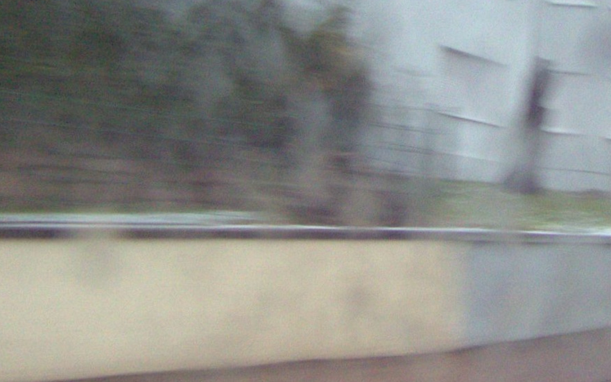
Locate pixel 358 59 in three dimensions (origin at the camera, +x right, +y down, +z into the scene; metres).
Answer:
(0.89, -2.05, 11.18)

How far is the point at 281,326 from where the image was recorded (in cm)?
601

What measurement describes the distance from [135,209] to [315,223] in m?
2.13

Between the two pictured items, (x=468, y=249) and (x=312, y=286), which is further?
(x=468, y=249)

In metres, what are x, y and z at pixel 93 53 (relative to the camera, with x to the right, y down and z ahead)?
(-2.10, -1.32, 7.32)

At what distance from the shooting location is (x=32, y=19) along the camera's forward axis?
7.21 metres

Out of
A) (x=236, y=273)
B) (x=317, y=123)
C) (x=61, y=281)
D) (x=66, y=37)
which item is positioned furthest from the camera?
(x=317, y=123)

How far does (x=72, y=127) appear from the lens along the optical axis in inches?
315

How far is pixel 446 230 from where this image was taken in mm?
6631

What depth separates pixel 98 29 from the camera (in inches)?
288

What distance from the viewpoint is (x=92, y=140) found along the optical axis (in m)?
7.74

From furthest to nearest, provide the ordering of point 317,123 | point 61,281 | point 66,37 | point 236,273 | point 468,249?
1. point 317,123
2. point 66,37
3. point 468,249
4. point 236,273
5. point 61,281

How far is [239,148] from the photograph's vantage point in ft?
29.8

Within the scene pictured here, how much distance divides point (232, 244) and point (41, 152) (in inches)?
109

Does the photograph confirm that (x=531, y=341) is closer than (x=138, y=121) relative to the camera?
Yes

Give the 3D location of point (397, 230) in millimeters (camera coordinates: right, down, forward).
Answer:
(887, 368, 6526)

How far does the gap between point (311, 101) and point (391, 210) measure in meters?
3.10

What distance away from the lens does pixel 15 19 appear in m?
7.19

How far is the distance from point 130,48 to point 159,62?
1.01ft

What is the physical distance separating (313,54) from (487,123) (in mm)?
4581

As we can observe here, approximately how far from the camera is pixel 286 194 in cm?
693

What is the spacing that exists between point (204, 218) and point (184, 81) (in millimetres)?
1738

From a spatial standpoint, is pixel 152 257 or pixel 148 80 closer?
pixel 152 257
